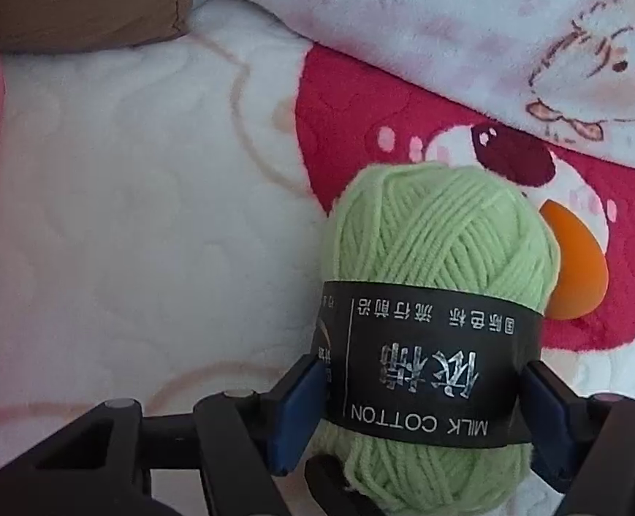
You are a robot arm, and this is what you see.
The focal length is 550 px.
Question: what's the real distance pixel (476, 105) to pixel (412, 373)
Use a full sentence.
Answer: The straight-line distance between pixel (476, 105) and pixel (412, 373) is 16.7 centimetres.

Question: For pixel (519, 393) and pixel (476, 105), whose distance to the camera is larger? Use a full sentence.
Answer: Seen from the camera, of pixel (519, 393) and pixel (476, 105) the further one is pixel (476, 105).

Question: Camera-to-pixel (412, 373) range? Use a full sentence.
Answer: The camera sees pixel (412, 373) at a depth of 13.0 centimetres.

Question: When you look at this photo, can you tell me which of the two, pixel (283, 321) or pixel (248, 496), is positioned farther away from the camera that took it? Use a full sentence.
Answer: Measured from the camera, the farther of pixel (283, 321) and pixel (248, 496) is pixel (283, 321).

